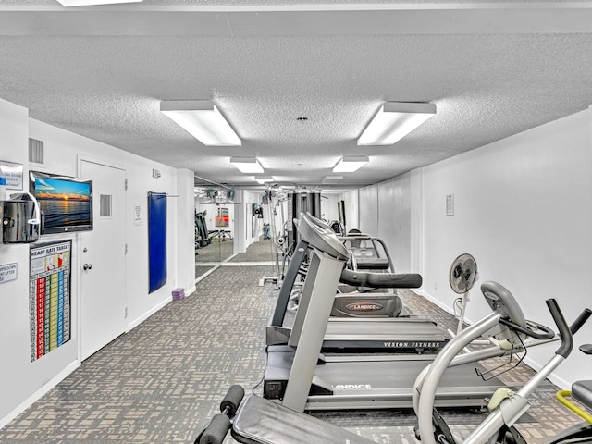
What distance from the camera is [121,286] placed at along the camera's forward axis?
178 inches

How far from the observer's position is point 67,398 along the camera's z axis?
2.97 metres

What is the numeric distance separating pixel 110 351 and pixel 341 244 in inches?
128

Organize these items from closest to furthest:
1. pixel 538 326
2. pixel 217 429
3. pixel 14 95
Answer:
pixel 217 429, pixel 538 326, pixel 14 95

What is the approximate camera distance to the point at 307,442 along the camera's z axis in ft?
5.77

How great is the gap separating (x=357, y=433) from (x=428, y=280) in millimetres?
4217

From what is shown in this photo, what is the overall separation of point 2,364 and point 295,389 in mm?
2136

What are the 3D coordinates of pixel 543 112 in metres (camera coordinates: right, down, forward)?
(2.05, -0.91, 2.95)

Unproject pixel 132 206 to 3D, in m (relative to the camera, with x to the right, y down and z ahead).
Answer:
(-2.23, -0.21, 4.86)

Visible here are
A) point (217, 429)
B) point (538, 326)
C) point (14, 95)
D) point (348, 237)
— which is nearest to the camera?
point (217, 429)

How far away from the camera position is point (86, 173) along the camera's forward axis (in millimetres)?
3830

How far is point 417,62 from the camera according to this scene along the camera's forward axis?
1.98 metres

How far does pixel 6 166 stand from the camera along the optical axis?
2596mm

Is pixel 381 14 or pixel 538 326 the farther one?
pixel 538 326

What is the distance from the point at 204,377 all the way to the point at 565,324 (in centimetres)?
285

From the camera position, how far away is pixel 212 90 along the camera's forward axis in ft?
7.89

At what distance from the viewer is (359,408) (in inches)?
106

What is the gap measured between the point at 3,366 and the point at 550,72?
4.15 meters

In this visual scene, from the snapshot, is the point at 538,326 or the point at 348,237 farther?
the point at 348,237

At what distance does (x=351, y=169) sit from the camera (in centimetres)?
654

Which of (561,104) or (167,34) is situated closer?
(167,34)

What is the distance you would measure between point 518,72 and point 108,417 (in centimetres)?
366

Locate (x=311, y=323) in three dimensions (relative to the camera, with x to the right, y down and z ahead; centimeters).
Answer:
(9, 62, 219)
